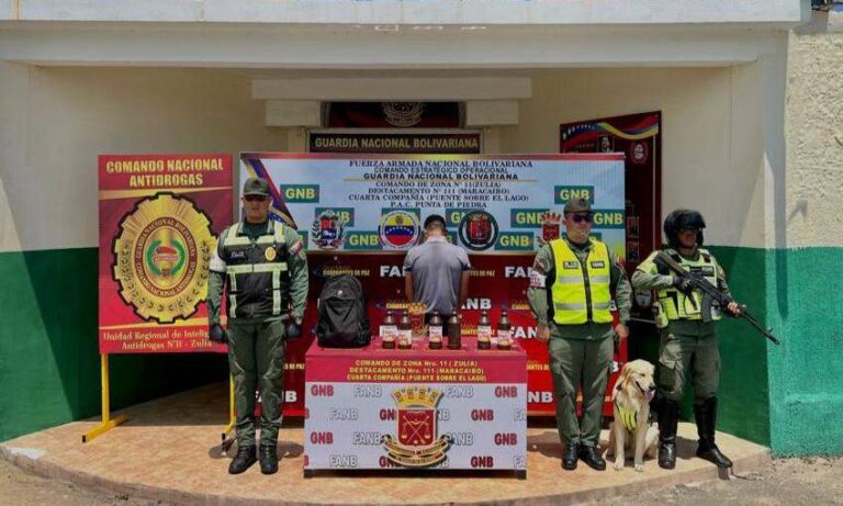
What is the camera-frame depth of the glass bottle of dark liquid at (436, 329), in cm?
498.8
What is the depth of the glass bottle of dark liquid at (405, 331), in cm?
499.6
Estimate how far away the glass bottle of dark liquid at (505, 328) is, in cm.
501.2
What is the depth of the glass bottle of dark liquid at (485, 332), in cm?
497.7
